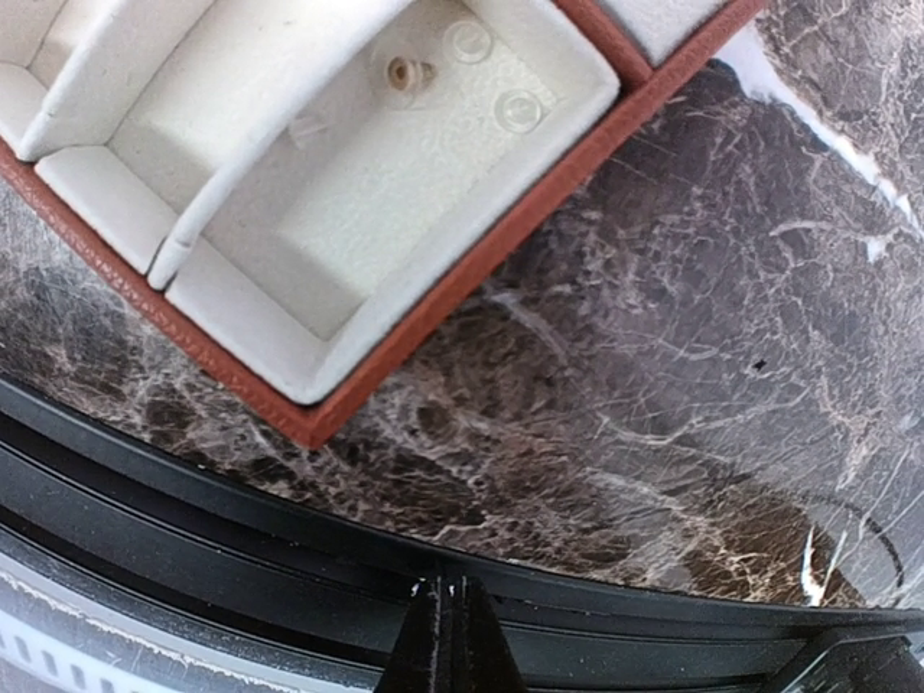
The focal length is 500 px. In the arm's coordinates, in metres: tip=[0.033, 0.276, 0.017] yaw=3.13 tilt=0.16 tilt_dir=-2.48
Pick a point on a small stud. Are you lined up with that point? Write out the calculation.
Small stud: pixel (404, 70)
Going straight down, the gripper lands at: (446, 576)
Error right in the image ≈ -0.006 m
Error up in the image ≈ 0.096 m
Image right, in the arm's axes = (cos(yaw), sin(yaw)) = (cos(3.13), sin(3.13)) = (-1.000, 0.012)
Image up, in the arm's axes = (-sin(yaw), cos(yaw)) = (-0.012, -1.000)
Move = error right × image right + error up × image up = -0.006 × (-1.000, 0.012) + 0.096 × (-0.012, -1.000) = (0.005, -0.096) m
New position = tip + move = (0.033, 0.276) + (0.005, -0.096) = (0.038, 0.180) m
Length of the move = √(0.005² + (-0.096)²) = 0.096 m
Lined up (within 0.02 m)? 0.096 ≥ 0.02, so no
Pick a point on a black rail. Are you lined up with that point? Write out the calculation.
Black rail: pixel (280, 524)
Going straight down, the gripper lands at: (446, 576)
Error right in the image ≈ -0.033 m
Error up in the image ≈ 0.018 m
Image right, in the arm's axes = (cos(yaw), sin(yaw)) = (cos(3.13), sin(3.13)) = (-1.000, 0.012)
Image up, in the arm's axes = (-sin(yaw), cos(yaw)) = (-0.012, -1.000)
Move = error right × image right + error up × image up = -0.033 × (-1.000, 0.012) + 0.018 × (-0.012, -1.000) = (0.033, -0.018) m
New position = tip + move = (0.033, 0.276) + (0.033, -0.018) = (0.066, 0.258) m
Length of the move = √(0.033² + (-0.018)²) = 0.038 m
Lined up (within 0.02 m)? 0.038 ≥ 0.02, so no
